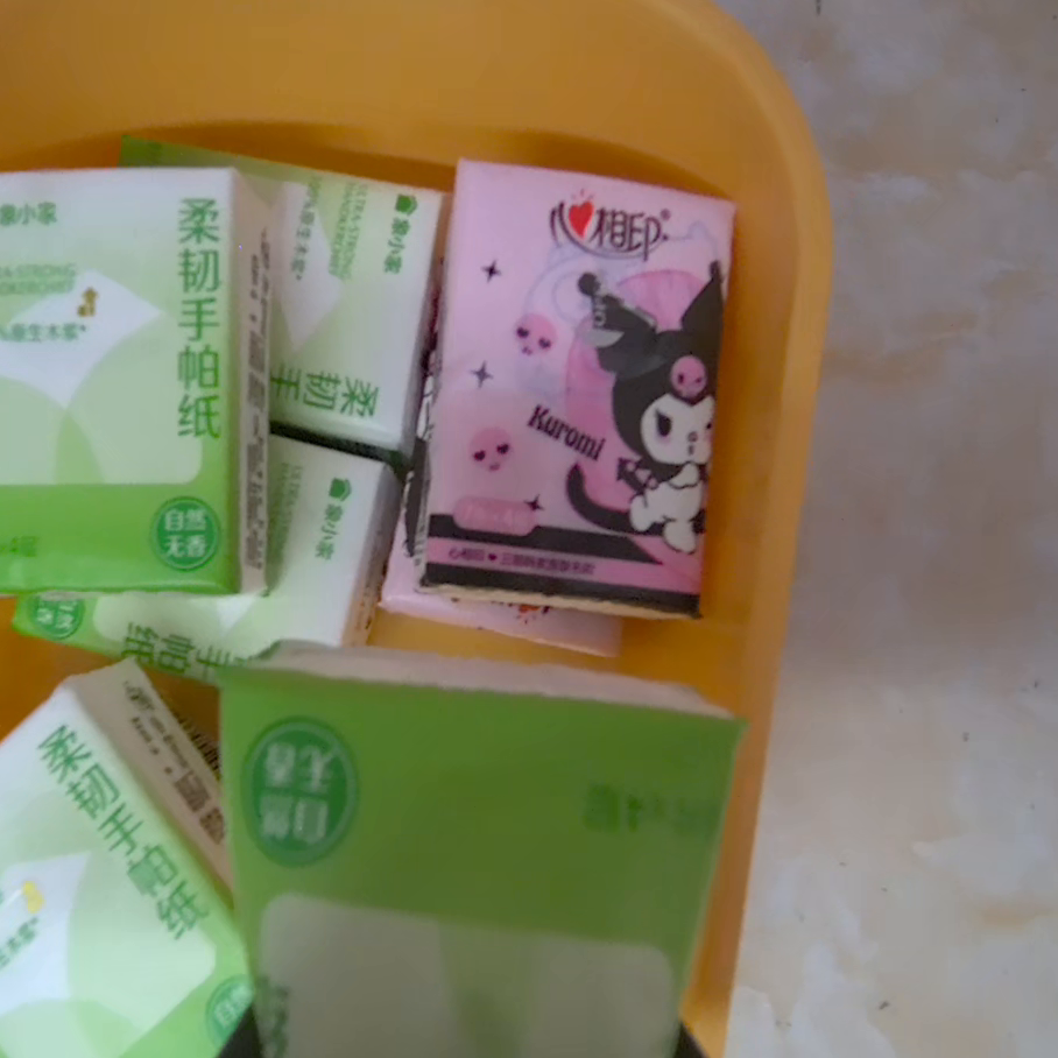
How far should the jaws open to grab the pink pack seen at (x=573, y=400)? Round it. Write numbers in words. Answer: Five centimetres.
Estimate the real-world distance between the green-and-white pocket tissue pack seen at (x=46, y=895) and the pink pack seen at (x=573, y=400). Round it. Write numbers in words. Answer: Twelve centimetres.
How long is the pink pack seen at (x=573, y=400), measured along its longest visible side? Round it. Write numbers in words. Answer: Eight centimetres.
